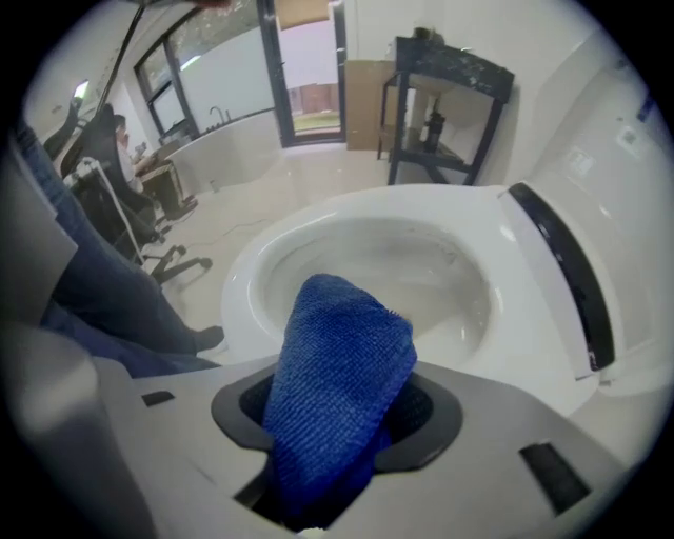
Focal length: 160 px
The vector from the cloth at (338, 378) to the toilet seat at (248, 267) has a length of 193 millimeters.
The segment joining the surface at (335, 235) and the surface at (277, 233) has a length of 90 millimeters.
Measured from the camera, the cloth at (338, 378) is 59 millimeters away.
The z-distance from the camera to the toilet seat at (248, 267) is 200 millimeters.
